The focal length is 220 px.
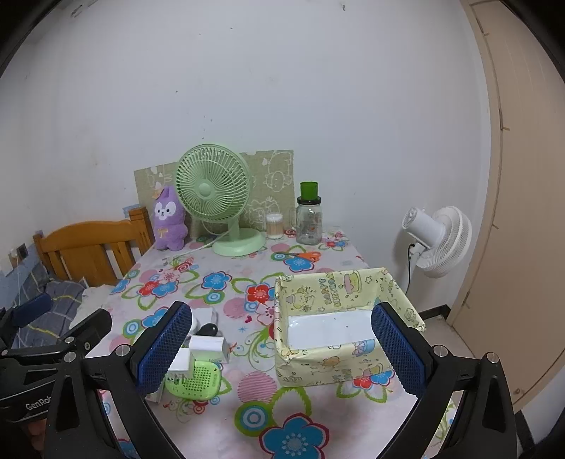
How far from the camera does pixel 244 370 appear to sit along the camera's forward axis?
11.50 inches

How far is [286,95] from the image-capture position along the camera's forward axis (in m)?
0.599

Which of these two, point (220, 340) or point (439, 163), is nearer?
point (220, 340)

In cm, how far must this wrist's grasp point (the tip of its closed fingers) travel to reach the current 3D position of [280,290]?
21.0

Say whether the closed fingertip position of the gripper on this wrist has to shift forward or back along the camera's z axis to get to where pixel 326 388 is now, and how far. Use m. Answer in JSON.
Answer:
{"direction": "forward", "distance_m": 0.127}

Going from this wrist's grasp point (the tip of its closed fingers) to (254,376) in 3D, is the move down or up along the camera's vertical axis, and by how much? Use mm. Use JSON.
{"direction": "down", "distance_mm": 165}

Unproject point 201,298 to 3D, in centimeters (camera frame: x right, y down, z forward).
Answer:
(-17.9, 12.7, 45.5)

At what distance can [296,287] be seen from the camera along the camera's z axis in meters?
0.357

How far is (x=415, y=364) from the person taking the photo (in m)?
0.060

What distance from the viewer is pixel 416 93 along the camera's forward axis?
0.587 meters

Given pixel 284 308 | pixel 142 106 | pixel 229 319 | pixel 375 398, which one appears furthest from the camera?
pixel 142 106

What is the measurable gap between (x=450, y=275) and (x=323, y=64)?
1.280 m

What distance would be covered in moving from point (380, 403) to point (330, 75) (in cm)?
86.9

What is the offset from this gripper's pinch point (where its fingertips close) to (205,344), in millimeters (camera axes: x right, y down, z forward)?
(-115, 118, 160)

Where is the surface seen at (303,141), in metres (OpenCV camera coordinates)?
(0.076, -0.339, 0.672)

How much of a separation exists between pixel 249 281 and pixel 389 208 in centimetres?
62.7

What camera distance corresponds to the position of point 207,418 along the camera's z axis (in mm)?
212

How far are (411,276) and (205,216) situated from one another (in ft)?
2.541

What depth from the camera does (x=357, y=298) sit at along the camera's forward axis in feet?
1.215

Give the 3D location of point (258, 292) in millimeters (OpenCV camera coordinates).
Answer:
(-50, 111, 472)

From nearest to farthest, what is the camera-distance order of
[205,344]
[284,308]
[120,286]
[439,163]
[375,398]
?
[375,398], [205,344], [284,308], [120,286], [439,163]

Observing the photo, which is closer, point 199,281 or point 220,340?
point 220,340

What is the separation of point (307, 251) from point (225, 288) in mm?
264

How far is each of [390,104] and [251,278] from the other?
2.541ft

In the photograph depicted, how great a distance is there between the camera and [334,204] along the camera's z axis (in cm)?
77.4

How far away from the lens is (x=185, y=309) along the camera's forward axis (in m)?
0.100

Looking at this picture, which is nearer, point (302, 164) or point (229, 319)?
point (229, 319)
